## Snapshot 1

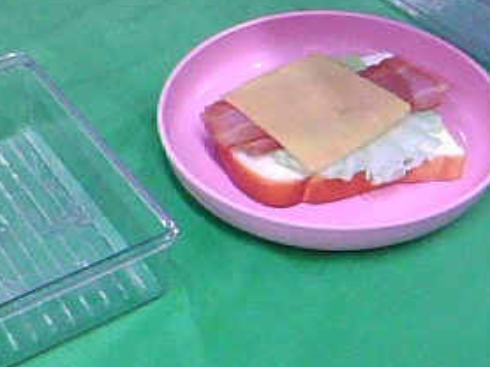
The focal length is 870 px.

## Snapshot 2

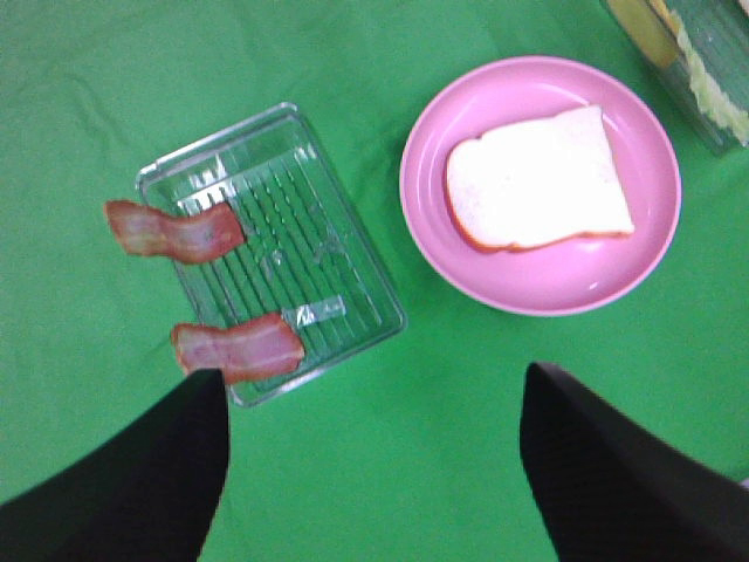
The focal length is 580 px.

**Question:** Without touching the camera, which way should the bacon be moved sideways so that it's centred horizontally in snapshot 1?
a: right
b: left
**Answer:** b

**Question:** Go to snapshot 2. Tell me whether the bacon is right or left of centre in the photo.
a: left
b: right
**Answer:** a

